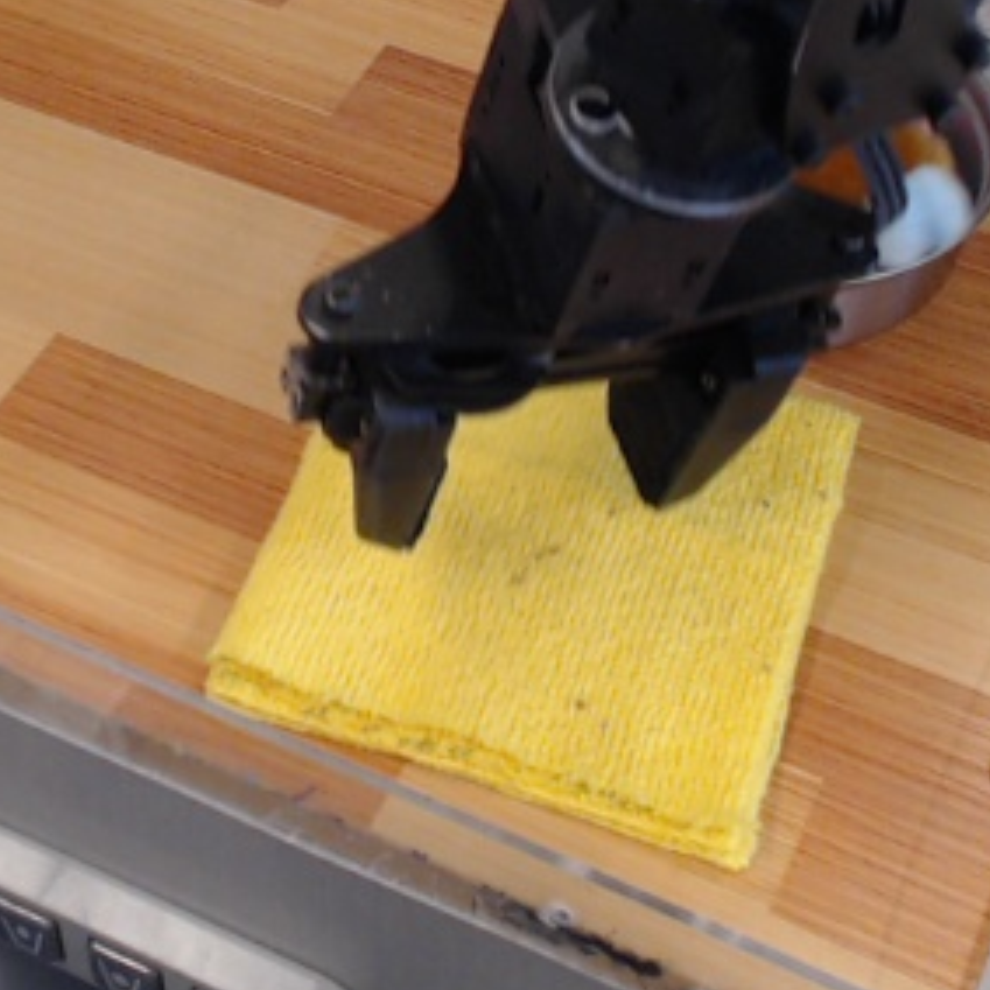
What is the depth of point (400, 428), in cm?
34.6
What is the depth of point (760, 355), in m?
0.367
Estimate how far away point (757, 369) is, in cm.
36.8
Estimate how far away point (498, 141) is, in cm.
35.0
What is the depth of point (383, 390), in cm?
34.7
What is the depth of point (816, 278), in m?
0.361
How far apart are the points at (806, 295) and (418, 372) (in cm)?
7.5
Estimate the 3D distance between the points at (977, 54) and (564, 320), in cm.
7.8
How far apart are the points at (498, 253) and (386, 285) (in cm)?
2.1
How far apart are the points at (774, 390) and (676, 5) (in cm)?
10.5
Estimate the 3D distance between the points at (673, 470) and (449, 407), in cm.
6.3
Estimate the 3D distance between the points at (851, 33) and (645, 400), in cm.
14.0
